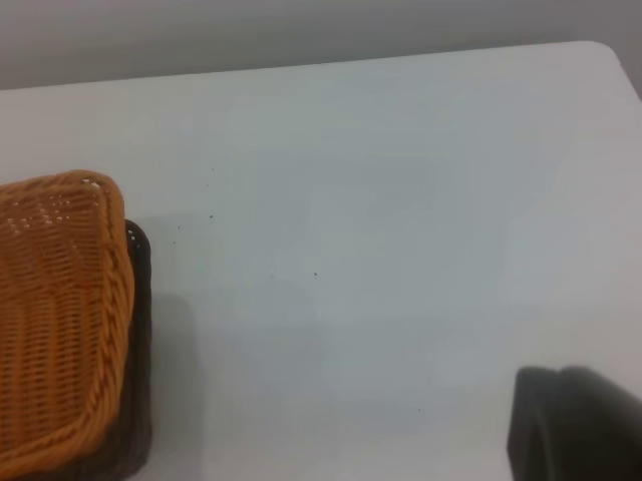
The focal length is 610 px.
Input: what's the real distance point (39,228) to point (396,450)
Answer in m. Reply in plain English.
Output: The distance from point (39,228) to point (396,450) is 0.292m.
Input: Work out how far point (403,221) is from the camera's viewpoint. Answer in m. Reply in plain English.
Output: The distance from the camera to point (403,221) is 0.507m.
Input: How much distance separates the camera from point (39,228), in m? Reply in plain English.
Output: The depth of point (39,228) is 0.441m.
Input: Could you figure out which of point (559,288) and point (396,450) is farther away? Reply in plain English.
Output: Of point (559,288) and point (396,450), the one with the larger depth is point (559,288).
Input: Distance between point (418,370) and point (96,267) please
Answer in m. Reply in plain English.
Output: The direct distance between point (418,370) and point (96,267) works out to 0.253m.
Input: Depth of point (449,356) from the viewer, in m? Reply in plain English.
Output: The camera depth at point (449,356) is 0.430m.
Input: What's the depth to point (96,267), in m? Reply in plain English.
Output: The range from the camera to point (96,267) is 0.470m.
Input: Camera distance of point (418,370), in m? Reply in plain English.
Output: The estimated depth of point (418,370) from the camera is 0.424m.
